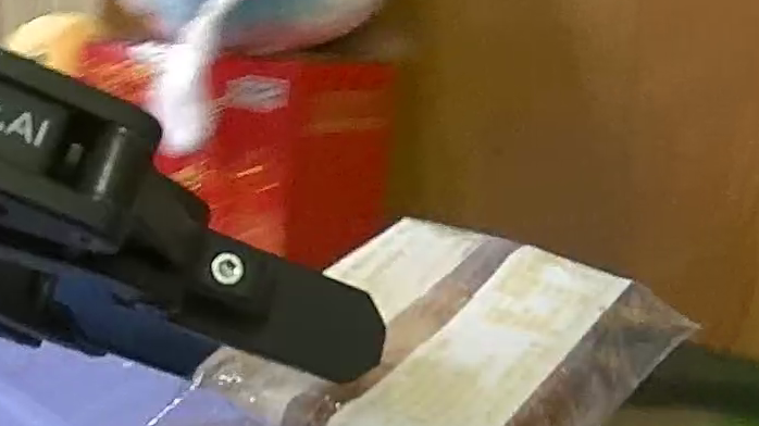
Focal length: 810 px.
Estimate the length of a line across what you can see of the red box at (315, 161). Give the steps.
True size ≈ 12.1 cm
Edges: (197, 152), (387, 168)
Size in the image = sqrt((387 - 197)^2 + (168 - 152)^2) = 191 px
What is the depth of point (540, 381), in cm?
14.8
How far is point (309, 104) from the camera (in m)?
0.44
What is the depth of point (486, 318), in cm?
16.1
